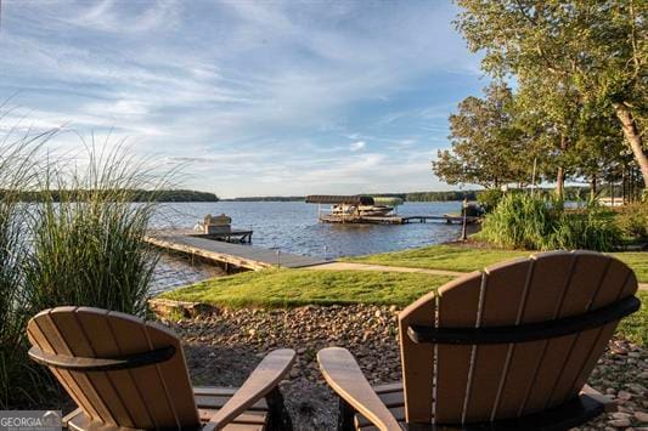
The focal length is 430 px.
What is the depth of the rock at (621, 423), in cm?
238.5
